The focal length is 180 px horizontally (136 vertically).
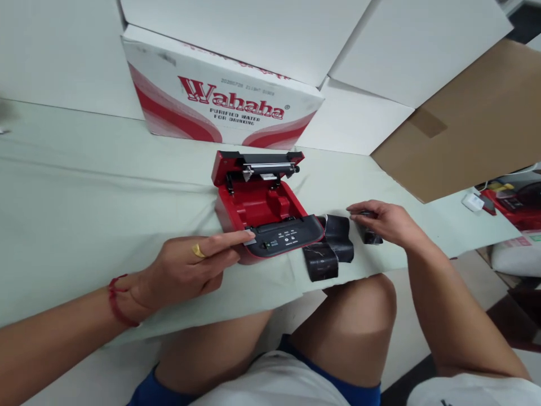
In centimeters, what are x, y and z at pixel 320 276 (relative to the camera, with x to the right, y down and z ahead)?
(8.8, 16.9, 30.4)

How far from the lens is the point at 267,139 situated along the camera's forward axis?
0.46 m

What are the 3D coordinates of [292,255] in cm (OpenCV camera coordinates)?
(4.2, 12.6, 32.2)

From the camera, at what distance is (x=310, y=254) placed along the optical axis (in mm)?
318

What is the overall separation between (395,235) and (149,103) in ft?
1.67

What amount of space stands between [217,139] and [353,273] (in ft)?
1.61

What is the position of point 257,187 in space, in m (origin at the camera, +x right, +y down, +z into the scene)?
(-0.023, -0.037, 0.333)

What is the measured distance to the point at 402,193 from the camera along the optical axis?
1.920 feet

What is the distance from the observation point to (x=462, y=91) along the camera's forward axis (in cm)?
42.0

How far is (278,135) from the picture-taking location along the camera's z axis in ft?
1.49

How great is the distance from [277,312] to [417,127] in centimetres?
97.6

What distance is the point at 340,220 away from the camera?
0.38m

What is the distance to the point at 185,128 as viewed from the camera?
401mm

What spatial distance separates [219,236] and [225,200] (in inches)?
3.72

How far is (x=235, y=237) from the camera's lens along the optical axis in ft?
0.63

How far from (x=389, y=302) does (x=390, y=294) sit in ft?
0.06

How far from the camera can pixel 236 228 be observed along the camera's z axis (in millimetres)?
240

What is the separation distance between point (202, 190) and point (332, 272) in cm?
30.9
